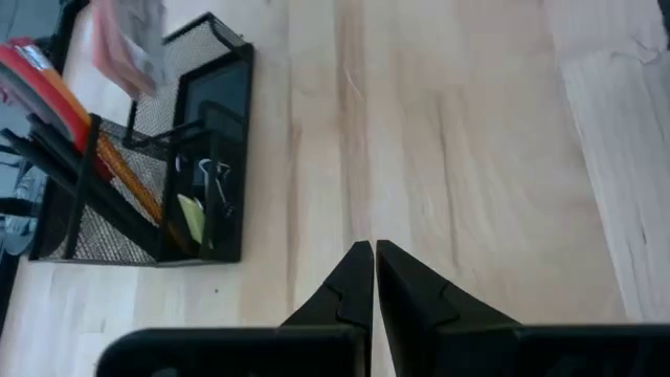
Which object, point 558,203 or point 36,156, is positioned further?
point 36,156

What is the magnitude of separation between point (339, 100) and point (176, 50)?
0.182 meters

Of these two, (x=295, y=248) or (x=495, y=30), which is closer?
(x=495, y=30)

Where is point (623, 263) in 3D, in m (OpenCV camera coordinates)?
(0.129, 0.032, 0.152)

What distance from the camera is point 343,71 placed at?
25.9 centimetres

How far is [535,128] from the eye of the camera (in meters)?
0.183

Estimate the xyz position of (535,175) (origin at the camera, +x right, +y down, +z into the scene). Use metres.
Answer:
(0.104, -0.009, 0.178)

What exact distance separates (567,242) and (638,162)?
4.8 centimetres

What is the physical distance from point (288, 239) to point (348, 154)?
76 millimetres

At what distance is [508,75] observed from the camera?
196 mm

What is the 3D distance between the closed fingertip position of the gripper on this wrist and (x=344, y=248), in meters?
0.117

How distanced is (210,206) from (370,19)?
18.8cm

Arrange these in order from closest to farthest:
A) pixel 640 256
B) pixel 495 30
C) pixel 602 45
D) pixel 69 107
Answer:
pixel 640 256, pixel 602 45, pixel 495 30, pixel 69 107

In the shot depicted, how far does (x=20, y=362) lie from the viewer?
16.12 inches

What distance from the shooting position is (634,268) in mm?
149

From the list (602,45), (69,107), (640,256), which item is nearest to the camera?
(640,256)

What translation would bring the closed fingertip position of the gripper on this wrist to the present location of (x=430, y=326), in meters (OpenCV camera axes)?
(0.006, 0.005, -0.050)

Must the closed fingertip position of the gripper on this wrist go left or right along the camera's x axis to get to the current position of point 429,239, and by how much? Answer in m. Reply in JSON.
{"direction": "right", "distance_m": 0.044}

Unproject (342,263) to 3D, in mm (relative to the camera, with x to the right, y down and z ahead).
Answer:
(1, 18, 87)

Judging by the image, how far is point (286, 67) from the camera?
0.294 meters

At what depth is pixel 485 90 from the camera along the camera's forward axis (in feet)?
0.661

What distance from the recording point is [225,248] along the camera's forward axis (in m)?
0.265

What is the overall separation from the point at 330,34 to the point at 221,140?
0.127 metres

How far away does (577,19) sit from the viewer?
0.184 metres

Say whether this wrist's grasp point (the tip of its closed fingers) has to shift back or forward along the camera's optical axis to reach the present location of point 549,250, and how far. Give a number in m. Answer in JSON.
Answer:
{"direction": "forward", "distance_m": 0.057}

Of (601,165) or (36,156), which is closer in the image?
(601,165)

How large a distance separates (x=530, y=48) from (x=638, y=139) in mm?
74
